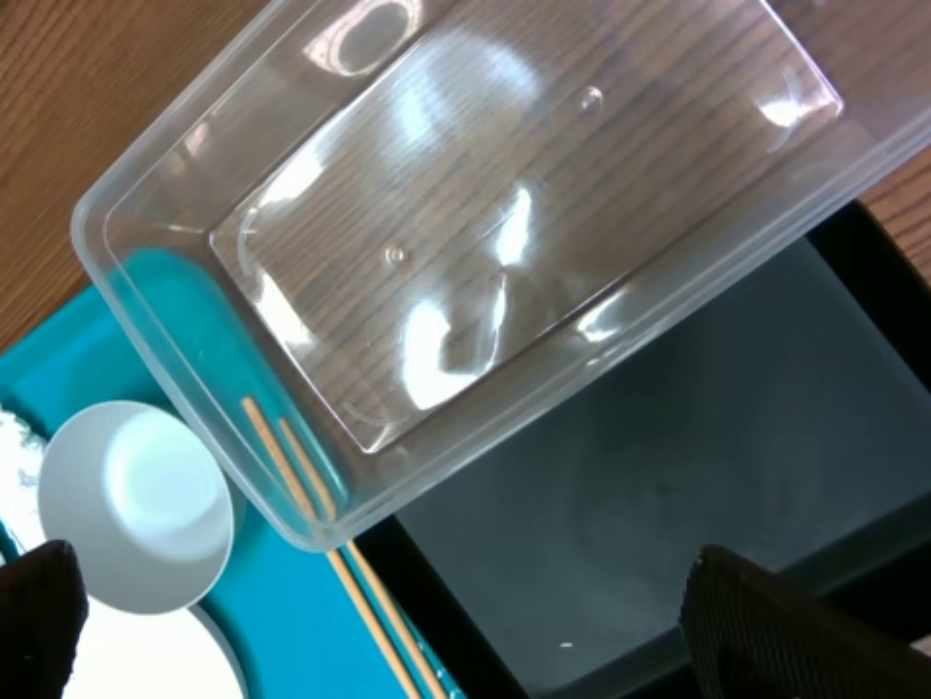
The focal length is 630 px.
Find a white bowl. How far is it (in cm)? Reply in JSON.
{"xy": [134, 494], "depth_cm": 38.7}
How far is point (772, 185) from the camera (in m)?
0.29
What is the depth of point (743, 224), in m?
0.29
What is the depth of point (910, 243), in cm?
28.4
